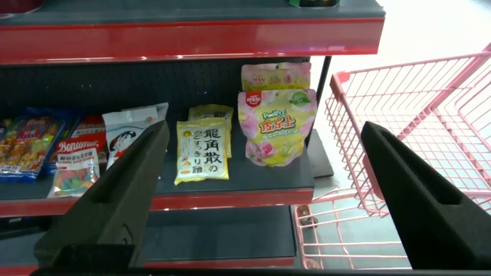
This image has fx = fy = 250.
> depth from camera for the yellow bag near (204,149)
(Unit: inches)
25.3 inches
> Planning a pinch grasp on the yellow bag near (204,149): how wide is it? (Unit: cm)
12.1 centimetres
